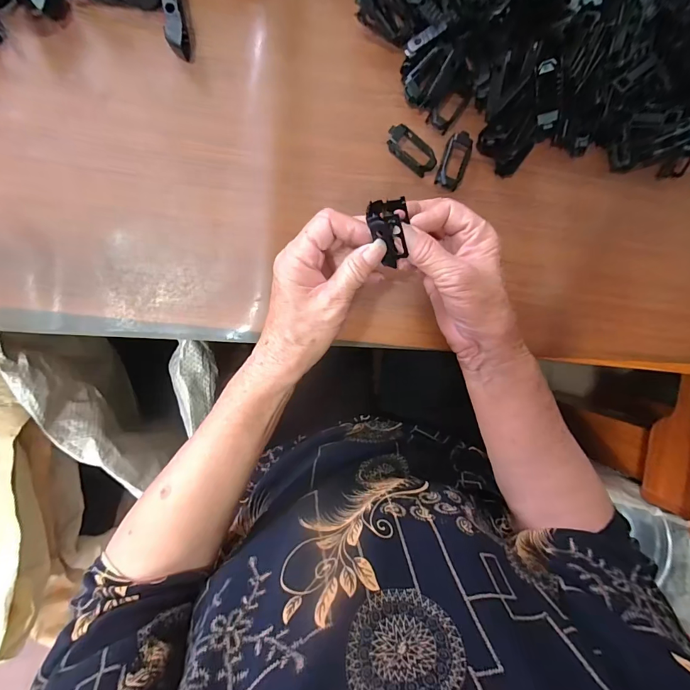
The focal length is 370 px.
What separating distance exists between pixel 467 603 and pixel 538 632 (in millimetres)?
42

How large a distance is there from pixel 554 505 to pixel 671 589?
586 millimetres

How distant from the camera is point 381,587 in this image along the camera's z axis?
0.233 metres

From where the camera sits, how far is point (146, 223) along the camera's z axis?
32.3 cm

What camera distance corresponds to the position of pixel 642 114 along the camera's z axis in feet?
1.125

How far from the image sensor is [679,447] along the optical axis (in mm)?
511

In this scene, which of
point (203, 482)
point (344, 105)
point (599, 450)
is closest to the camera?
point (203, 482)

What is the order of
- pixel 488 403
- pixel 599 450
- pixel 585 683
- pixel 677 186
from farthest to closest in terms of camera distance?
pixel 599 450, pixel 677 186, pixel 488 403, pixel 585 683

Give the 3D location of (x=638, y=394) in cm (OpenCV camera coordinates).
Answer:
(86.6, 14.6, 109.0)

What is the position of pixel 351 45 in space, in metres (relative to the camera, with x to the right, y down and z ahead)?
(0.006, -0.266, 0.327)

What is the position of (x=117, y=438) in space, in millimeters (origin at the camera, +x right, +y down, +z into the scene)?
(-280, 115, 455)

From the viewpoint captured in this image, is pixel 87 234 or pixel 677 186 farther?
pixel 677 186

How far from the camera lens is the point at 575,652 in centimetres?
20.6

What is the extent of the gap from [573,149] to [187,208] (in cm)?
36.9

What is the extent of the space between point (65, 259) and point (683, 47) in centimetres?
55.4

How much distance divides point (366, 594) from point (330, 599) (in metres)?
0.022

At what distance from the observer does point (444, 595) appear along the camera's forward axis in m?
0.230

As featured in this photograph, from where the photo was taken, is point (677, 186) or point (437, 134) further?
point (677, 186)

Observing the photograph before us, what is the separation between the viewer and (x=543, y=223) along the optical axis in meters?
0.371

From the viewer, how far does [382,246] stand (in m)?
0.256

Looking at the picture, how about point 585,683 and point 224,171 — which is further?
point 224,171

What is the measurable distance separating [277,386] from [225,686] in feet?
0.549

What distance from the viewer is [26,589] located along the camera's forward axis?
1.436 feet
